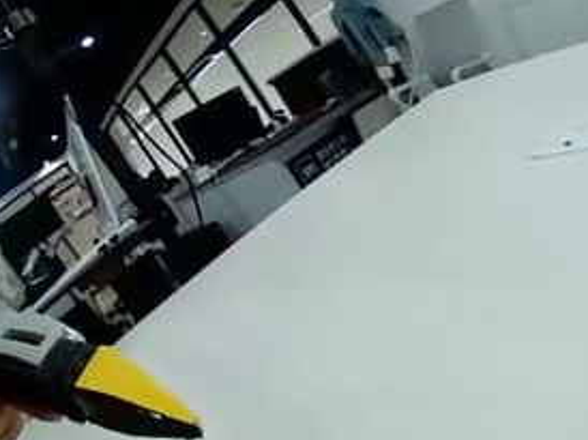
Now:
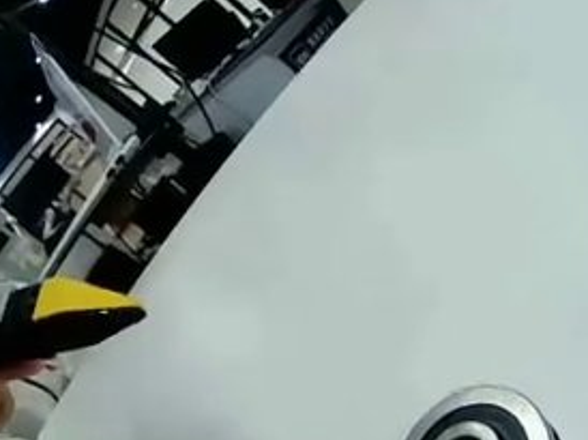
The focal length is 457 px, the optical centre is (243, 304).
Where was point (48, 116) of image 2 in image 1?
[57, 157]
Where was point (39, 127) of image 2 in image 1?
[47, 165]
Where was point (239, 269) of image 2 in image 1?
[189, 372]
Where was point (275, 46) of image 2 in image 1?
[285, 152]
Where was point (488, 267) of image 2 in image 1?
[366, 424]
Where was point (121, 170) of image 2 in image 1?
[111, 246]
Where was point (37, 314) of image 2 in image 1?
moved
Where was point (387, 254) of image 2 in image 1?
[301, 394]
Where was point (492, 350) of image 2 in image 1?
out of view
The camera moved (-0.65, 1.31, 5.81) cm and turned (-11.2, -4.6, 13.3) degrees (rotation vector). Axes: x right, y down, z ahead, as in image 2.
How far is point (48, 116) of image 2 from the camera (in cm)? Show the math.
In image 1: (57, 157)
Lens distortion: too large to triangulate
Estimated depth ≈ 425.8 cm
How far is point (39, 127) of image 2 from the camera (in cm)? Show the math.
In image 1: (47, 165)
Lens distortion: too large to triangulate
Estimated depth ≈ 417.6 cm
